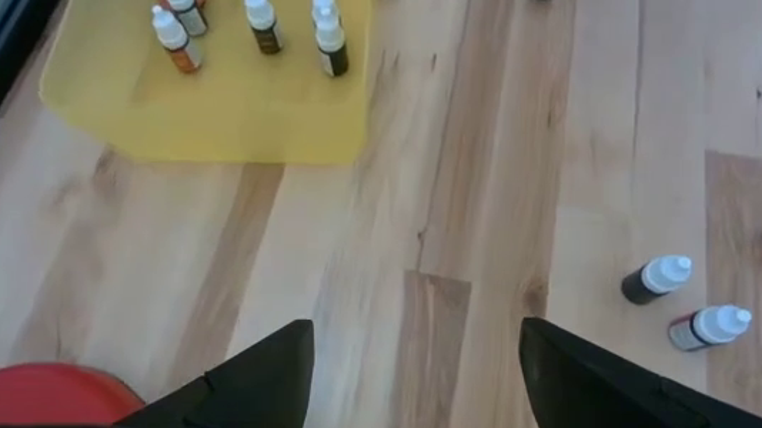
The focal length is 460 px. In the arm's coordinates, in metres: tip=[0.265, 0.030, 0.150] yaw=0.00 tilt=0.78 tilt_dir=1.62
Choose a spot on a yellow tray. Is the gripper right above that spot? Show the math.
Yellow tray: at (258, 109)
Going straight down, the gripper lands at: (413, 414)
Gap right in the image ≈ -0.078 m
Gap up in the image ≈ 0.148 m
Image right, in the arm's axes = (cos(yaw), sin(yaw)) = (cos(0.00), sin(0.00)) = (1.000, 0.000)
Image up, in the arm's axes = (-sin(yaw), cos(yaw)) = (0.000, 1.000)
Move = gap right * image right + gap up * image up = -0.078 * (1.000, 0.000) + 0.148 * (0.000, 1.000) = (-0.078, 0.148) m
Target = tip + move = (0.265, 0.030) + (-0.078, 0.148) = (0.187, 0.178) m
Length of the move = sqrt((-0.078)^2 + 0.148^2) = 0.167 m
Lined up (within 0.02 m)? 0.167 >= 0.02, so no
